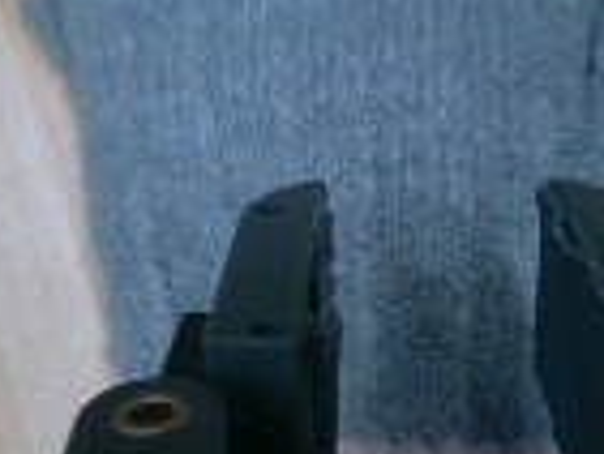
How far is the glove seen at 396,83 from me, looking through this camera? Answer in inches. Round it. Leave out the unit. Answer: 6
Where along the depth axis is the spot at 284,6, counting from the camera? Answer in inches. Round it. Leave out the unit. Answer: 6
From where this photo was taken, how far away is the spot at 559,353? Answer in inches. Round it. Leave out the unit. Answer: 4
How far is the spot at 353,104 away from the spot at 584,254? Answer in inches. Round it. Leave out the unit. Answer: 3
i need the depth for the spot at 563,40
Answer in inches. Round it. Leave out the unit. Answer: 6
